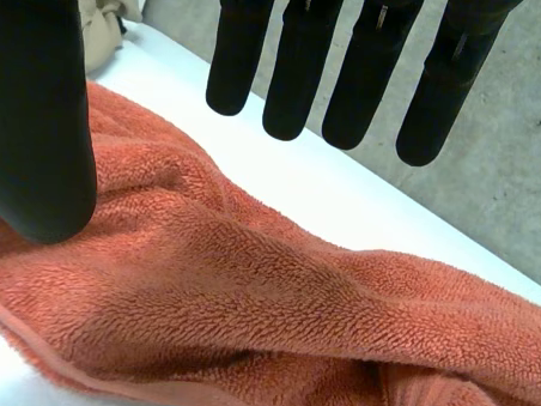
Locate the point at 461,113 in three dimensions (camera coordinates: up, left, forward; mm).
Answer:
(110, -233, 590)

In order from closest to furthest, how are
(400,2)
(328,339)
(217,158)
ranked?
1. (400,2)
2. (328,339)
3. (217,158)

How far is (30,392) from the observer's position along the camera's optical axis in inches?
5.86

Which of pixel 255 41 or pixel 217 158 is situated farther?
pixel 217 158

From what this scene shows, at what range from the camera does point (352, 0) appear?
65.3 cm

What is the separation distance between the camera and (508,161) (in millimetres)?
567

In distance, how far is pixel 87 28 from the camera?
19.04 inches

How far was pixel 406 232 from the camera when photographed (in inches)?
19.06

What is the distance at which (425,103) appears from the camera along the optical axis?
14.4 cm

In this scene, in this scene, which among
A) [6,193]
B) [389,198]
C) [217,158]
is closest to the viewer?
[6,193]

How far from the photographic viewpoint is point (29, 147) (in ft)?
0.236

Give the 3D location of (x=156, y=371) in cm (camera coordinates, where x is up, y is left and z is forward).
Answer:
(-5.9, 4.0, 16.2)

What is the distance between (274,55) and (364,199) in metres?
0.321

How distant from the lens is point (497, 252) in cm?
58.0

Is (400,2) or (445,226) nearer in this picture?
(400,2)

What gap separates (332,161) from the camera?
0.600 m

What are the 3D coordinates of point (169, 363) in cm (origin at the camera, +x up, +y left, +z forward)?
(-5.6, 3.5, 16.2)

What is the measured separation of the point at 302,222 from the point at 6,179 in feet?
1.012

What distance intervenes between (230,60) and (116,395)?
122mm

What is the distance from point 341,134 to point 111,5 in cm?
51.1

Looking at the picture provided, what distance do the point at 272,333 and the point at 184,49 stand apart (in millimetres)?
740

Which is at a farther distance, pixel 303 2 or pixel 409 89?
pixel 409 89

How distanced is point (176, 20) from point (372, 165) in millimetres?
451
